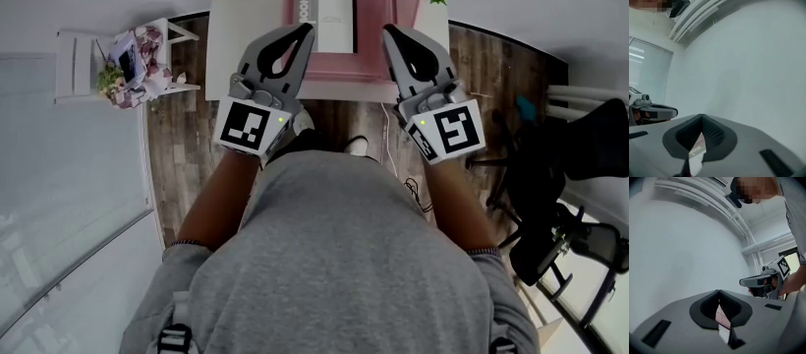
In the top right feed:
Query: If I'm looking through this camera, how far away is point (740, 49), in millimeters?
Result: Close to 612 mm.
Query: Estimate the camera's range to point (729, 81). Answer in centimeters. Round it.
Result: Estimated at 64 cm.
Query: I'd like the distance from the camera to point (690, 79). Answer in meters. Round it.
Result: The depth is 1.00 m.
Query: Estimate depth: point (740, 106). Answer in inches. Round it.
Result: 22 in, roughly.
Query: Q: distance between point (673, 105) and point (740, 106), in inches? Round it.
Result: About 50 in apart.
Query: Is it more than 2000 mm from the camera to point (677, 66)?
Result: no
